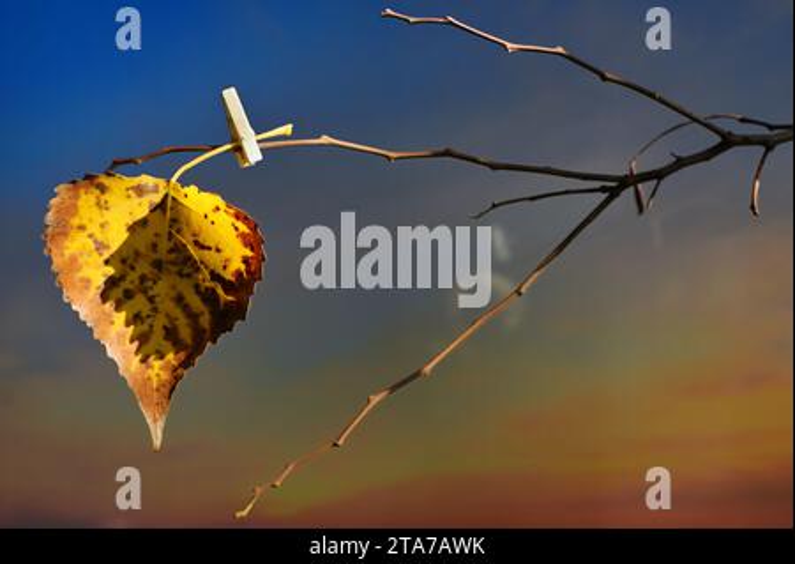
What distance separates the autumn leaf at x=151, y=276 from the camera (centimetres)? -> 46.2
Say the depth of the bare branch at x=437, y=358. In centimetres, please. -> 43.0
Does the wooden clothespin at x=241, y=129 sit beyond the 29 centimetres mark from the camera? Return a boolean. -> True
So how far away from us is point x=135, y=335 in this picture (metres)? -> 0.458
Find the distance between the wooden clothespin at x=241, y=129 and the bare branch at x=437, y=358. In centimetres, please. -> 9.5
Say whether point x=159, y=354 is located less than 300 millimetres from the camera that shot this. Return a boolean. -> False
